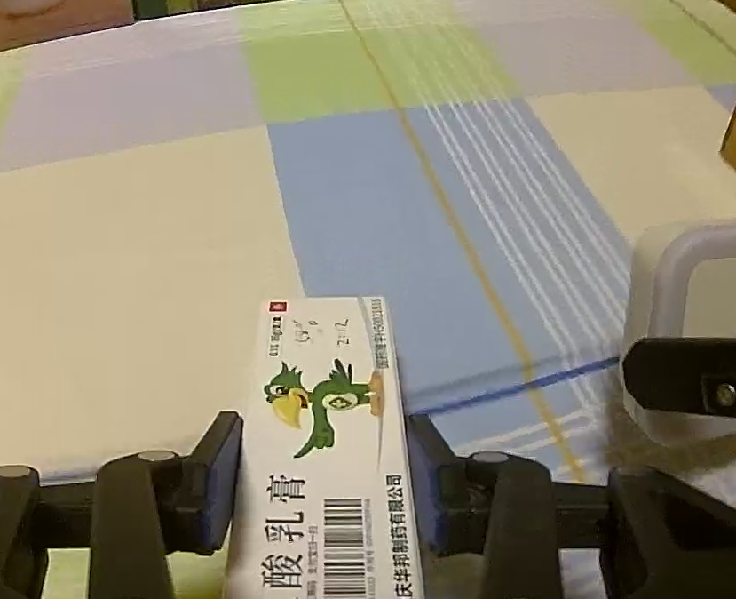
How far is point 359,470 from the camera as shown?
0.142 m

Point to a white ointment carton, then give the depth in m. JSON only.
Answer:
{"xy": [322, 406], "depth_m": 0.157}

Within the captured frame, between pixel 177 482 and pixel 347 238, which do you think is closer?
pixel 177 482

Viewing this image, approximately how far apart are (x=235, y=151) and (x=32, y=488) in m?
0.244

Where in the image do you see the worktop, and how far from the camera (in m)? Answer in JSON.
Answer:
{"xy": [131, 237], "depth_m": 0.267}

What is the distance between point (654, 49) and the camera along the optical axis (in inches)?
16.54

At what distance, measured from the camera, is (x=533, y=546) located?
0.078 meters

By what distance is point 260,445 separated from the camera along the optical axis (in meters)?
0.146

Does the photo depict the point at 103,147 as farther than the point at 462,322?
Yes

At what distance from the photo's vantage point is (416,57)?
1.248ft

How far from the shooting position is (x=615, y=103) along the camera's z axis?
0.362 meters

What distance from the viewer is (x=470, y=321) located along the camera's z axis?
0.817 ft

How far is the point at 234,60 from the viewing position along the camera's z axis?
14.48 inches

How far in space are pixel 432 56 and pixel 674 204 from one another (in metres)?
0.171

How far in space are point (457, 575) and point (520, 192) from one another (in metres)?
0.183

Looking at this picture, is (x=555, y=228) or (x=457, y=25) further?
(x=457, y=25)

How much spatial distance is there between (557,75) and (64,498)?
0.369 m

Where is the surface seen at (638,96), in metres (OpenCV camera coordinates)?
(0.168, -0.122, 0.371)

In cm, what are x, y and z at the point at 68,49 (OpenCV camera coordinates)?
(-19.2, -16.1, 37.6)
